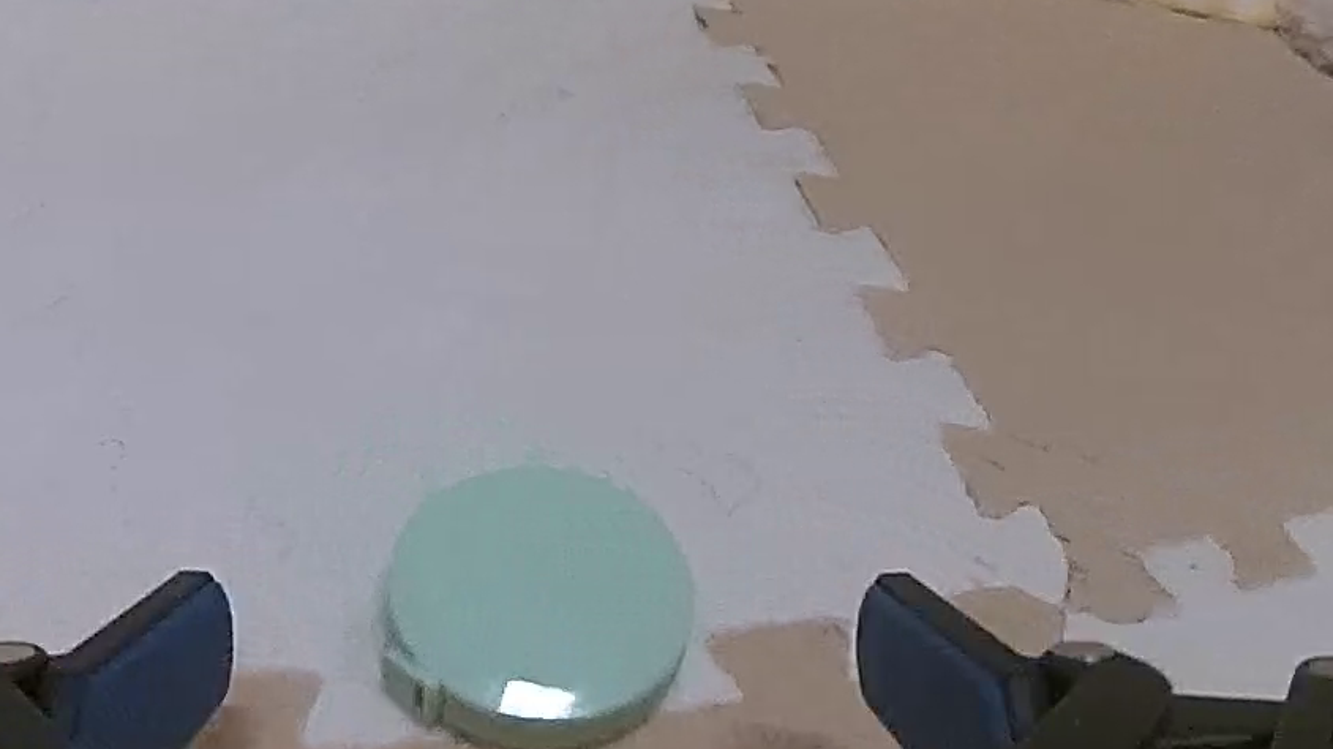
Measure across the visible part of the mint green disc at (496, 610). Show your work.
Actual size ~ 5.0 cm
Opposite edges: (384, 610), (692, 610)
Size in pixels = 692 - 384 = 308 px
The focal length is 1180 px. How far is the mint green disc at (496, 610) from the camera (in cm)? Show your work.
Distance = focal length * actual size / size in pixels = 1180 * 5.0 / 308 = 19.2 cm
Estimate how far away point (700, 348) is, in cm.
25.7
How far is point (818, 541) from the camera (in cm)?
22.0
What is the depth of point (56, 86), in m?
0.304
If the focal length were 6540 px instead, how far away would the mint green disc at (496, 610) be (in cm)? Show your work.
Distance = focal length * actual size / size in pixels = 6540 * 5.0 / 308 = 106.2 cm
